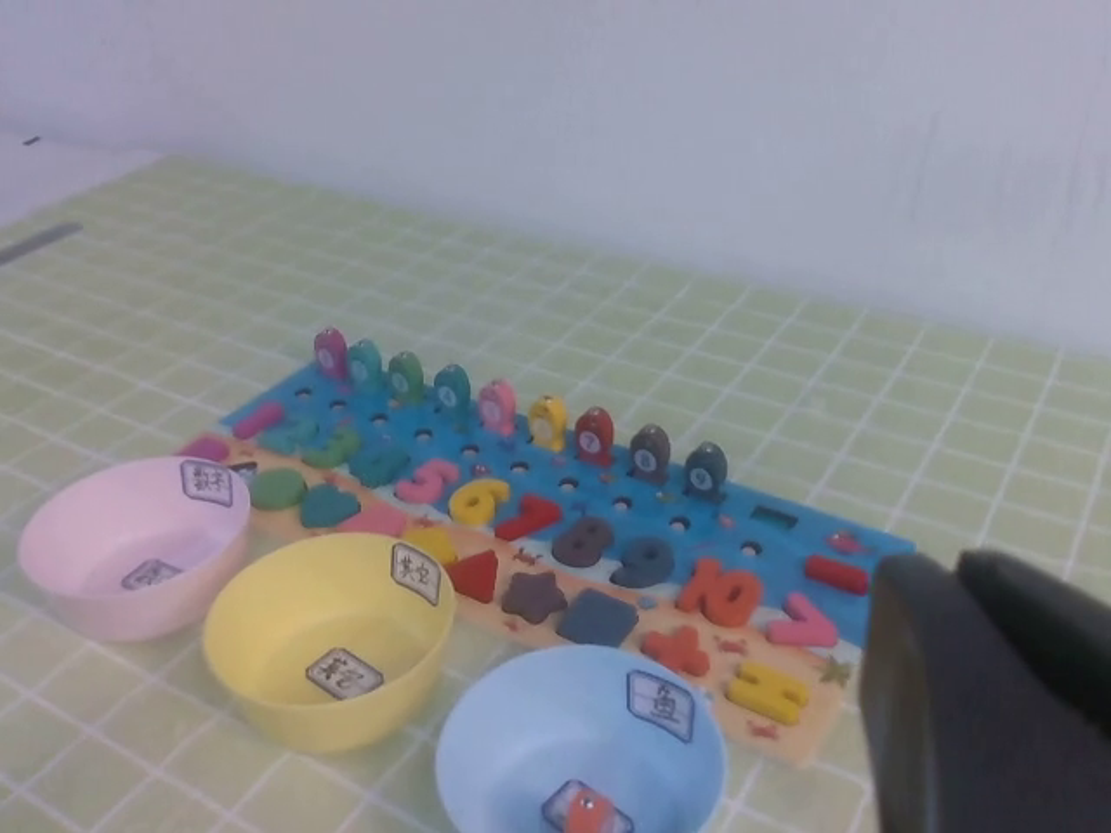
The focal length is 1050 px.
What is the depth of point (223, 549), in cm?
57.1
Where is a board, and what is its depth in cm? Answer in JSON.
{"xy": [573, 537], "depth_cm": 61.0}
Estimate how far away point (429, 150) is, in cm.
101.2
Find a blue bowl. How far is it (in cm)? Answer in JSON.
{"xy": [558, 721], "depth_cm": 49.6}
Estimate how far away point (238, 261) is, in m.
0.979
